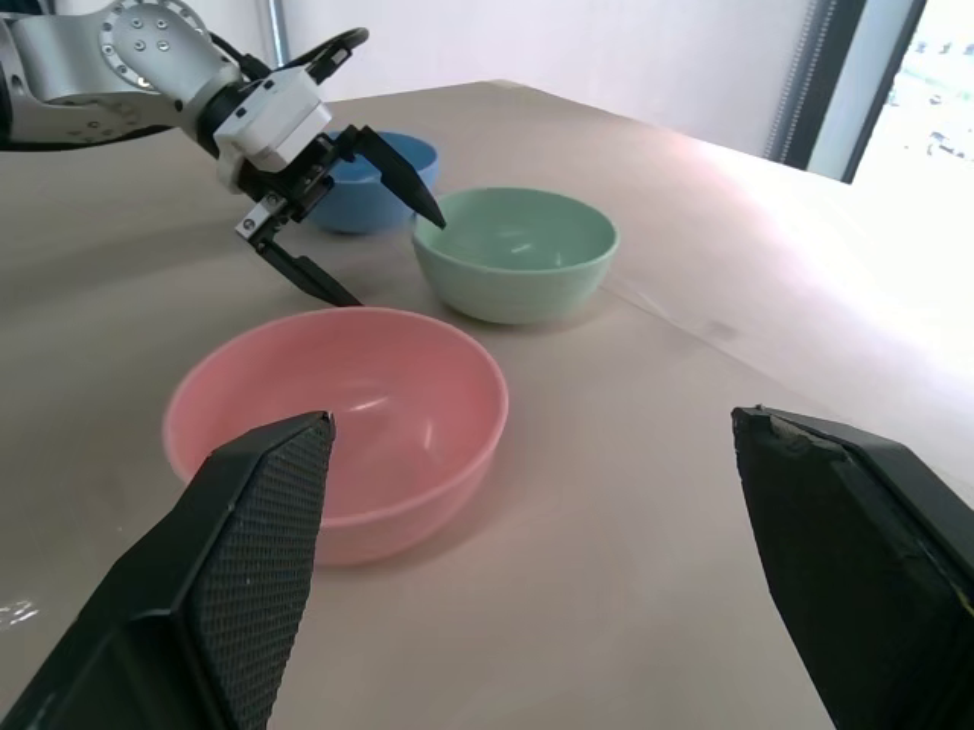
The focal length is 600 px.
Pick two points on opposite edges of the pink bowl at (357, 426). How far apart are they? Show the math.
Actual size ≈ 12.5 cm
Opposite edges: (223, 345), (470, 496)
Size in pixels = √((470 - 223)² + (496 - 345)²) = 289 px
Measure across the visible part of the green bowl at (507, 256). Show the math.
Actual size ≈ 11.6 cm
Opposite edges: (417, 256), (612, 256)
Size in pixels = 612 - 417 = 195 px
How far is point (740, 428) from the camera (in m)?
0.100
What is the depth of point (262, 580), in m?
0.071
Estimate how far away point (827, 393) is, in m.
0.335
